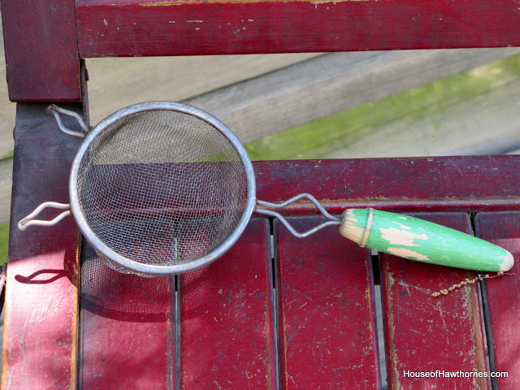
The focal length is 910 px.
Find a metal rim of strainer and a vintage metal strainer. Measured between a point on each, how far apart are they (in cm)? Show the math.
Metal rim of strainer: at (158, 267), depth ≈ 47.7 cm
Vintage metal strainer: at (209, 199), depth ≈ 52.6 cm
Gap across the image ≈ 4.3 cm
Depth gap = 52.6 − 47.7 = 4.9 cm
Total distance = √(gap across the image² + depth gap²) = √(4.3² + 4.9²) = 6.5 cm
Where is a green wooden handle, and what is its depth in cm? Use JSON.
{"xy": [422, 241], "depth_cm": 49.5}
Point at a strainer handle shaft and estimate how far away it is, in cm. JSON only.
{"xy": [286, 222], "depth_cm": 49.3}
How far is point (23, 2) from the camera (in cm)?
50.9
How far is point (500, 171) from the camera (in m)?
0.54
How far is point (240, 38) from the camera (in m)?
0.53
